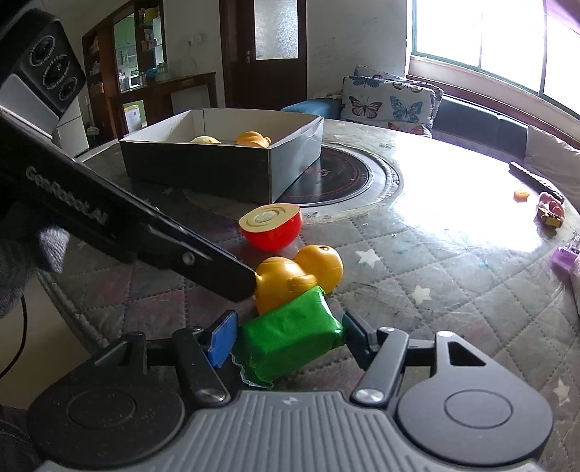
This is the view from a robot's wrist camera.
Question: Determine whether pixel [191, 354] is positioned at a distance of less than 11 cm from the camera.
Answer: Yes.

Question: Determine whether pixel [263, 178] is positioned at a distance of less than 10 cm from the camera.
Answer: No.

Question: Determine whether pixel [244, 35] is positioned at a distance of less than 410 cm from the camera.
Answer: Yes.

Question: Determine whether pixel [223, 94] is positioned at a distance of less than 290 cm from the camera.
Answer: Yes.

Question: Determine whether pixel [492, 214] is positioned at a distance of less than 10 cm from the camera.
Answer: No.

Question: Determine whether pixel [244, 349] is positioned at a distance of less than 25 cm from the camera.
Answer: Yes.

